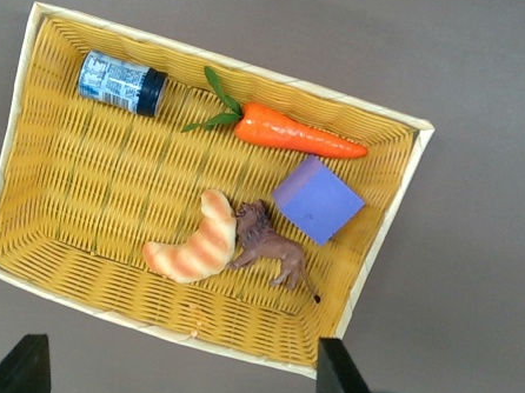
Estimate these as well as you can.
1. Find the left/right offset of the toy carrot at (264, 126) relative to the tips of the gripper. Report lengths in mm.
right by 59 millimeters
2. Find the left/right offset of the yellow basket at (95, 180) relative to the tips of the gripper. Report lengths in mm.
left by 123 millimeters
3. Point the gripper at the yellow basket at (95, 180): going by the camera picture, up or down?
up
